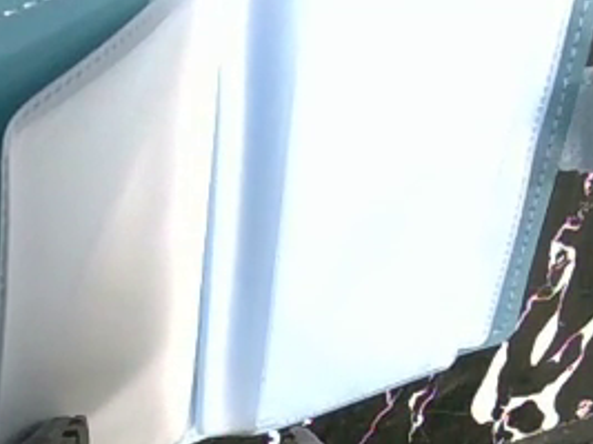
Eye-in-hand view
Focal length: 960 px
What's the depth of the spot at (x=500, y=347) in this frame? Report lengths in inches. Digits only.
9.5
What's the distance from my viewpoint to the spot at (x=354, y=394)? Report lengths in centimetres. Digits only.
20.1
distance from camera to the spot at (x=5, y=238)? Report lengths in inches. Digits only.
5.0
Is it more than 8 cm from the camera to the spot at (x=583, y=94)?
Yes
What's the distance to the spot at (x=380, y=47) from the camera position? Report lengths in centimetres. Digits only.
16.3
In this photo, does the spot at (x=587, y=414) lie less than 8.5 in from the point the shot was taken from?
No
